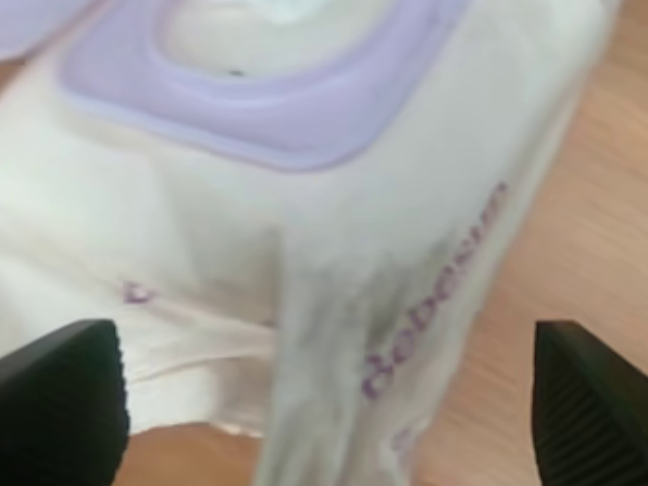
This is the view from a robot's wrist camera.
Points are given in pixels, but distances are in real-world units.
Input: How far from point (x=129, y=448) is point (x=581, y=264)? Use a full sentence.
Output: distance from point (x=581, y=264) to point (x=129, y=448) is roughly 0.131 meters
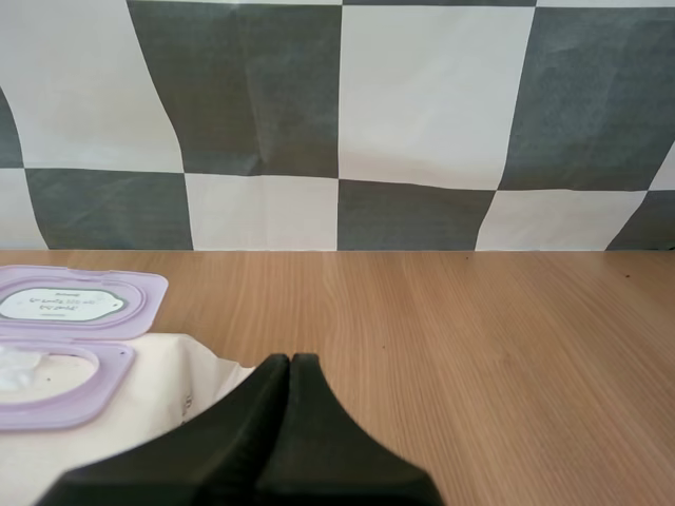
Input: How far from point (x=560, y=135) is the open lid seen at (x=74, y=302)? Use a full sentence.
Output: distance from the open lid seen at (x=74, y=302) to point (x=560, y=135) is roughly 0.421 meters
